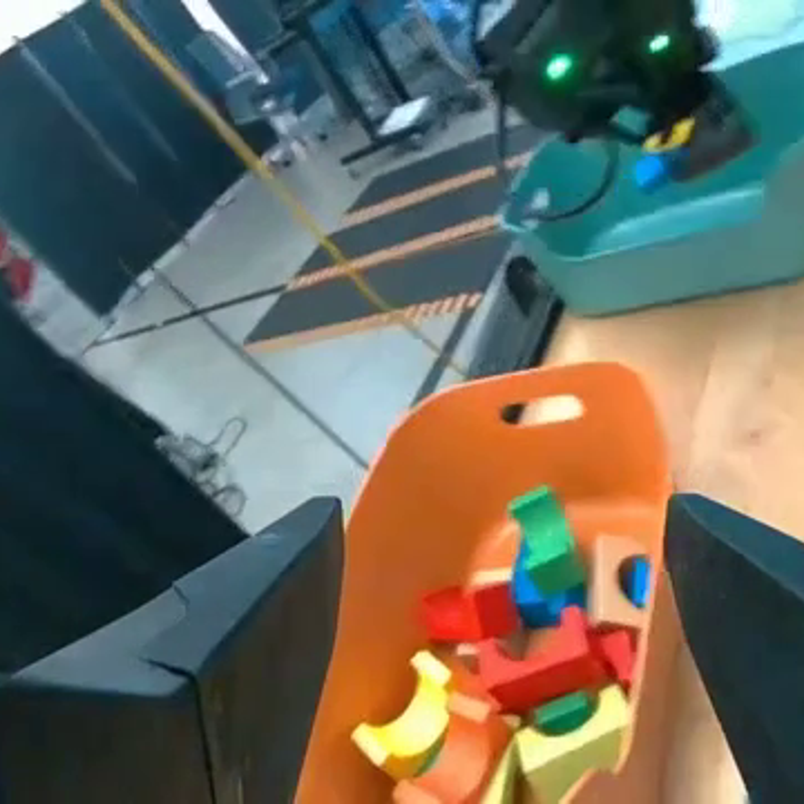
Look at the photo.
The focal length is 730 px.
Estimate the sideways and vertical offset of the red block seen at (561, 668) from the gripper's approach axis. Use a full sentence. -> The in-plane displacement from the gripper axis to the red block seen at (561, 668) amounts to 4.8 centimetres to the right and 19.6 centimetres down.
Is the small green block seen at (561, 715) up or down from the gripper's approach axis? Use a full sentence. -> To aim directly at the small green block seen at (561, 715), the end effector must shift, in its own frame, down.
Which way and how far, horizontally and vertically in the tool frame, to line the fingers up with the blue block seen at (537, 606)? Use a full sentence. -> To line the gripper up with the blue block seen at (537, 606) in its own frame, it should move 4.4 centimetres to the right and 20.6 centimetres down.
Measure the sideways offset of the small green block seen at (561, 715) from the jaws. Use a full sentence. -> The lateral shift required before the jaws line up with the small green block seen at (561, 715) is 4.9 centimetres to the right.
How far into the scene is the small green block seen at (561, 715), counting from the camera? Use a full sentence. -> Judging by eye, the small green block seen at (561, 715) is 37.5 centimetres from the camera.
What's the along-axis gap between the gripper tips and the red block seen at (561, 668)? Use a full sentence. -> The approach depth from the fingertips to the red block seen at (561, 668) is about 20.6 centimetres.
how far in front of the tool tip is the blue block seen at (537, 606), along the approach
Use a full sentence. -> Ignoring sideways offset, the blue block seen at (537, 606) is ahead of the fingertips along the approach axis by 27.4 centimetres.
